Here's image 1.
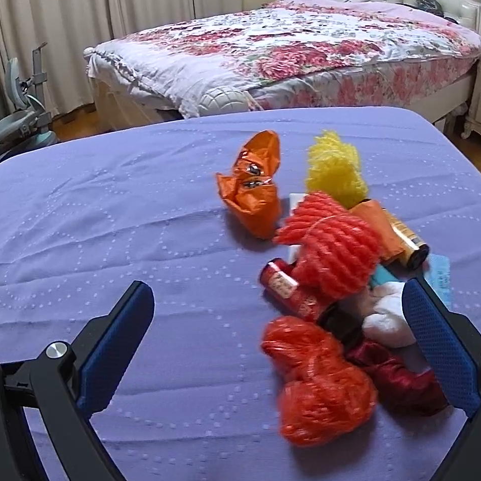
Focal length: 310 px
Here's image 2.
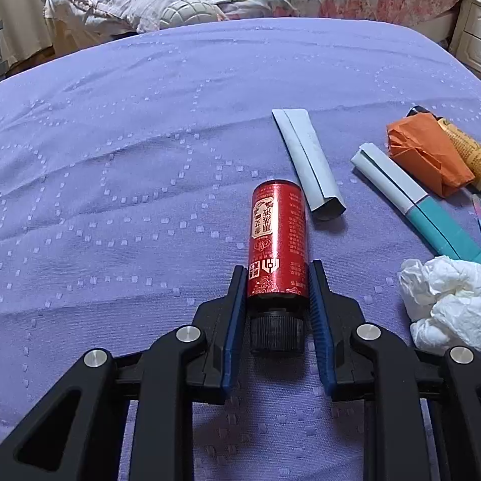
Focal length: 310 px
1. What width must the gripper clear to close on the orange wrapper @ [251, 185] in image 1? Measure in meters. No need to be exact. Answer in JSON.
{"answer_m": 0.05}
